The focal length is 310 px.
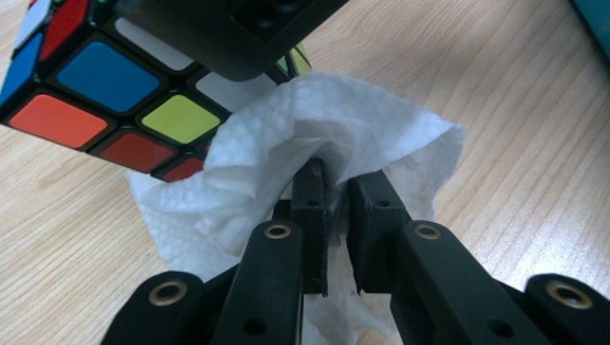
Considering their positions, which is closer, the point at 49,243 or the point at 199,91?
the point at 199,91

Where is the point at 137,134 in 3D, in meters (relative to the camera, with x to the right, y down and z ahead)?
(-0.044, -0.010, 0.082)

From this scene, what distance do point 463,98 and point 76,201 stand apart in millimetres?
183

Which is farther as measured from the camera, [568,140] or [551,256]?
[568,140]

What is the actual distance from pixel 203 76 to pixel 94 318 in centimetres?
10.3

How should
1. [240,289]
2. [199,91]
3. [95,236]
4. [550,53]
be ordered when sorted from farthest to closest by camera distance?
1. [550,53]
2. [95,236]
3. [199,91]
4. [240,289]

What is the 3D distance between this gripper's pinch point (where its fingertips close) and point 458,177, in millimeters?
55

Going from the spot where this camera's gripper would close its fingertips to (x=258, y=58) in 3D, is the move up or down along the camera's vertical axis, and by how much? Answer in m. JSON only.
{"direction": "up", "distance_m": 0.027}

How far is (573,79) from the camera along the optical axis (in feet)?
0.48

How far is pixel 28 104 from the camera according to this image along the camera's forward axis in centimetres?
6.4

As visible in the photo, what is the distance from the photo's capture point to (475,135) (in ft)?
0.45

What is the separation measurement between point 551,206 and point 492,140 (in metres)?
0.03

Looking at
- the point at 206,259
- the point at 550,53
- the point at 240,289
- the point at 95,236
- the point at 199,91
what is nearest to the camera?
the point at 240,289

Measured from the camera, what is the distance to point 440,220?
0.379 ft

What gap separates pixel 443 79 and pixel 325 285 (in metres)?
0.12

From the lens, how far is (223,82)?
0.08 m

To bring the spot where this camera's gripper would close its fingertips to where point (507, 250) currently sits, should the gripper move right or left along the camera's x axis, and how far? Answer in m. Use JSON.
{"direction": "right", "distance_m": 0.063}

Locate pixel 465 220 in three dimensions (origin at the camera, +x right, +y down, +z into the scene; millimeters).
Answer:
(62, 19, 118)

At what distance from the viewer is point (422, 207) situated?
10.9 centimetres

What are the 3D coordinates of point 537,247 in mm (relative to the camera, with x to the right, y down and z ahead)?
(84, 27, 111)

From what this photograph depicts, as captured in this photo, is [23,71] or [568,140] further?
[568,140]

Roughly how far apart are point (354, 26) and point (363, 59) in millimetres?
27

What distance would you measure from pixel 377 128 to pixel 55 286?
0.443 ft

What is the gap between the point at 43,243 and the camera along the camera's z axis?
13.0cm

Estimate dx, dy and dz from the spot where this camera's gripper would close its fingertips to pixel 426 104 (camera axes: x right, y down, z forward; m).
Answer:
(0.047, -0.039, 0.033)

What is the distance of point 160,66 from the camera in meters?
0.06

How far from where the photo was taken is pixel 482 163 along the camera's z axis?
129 mm
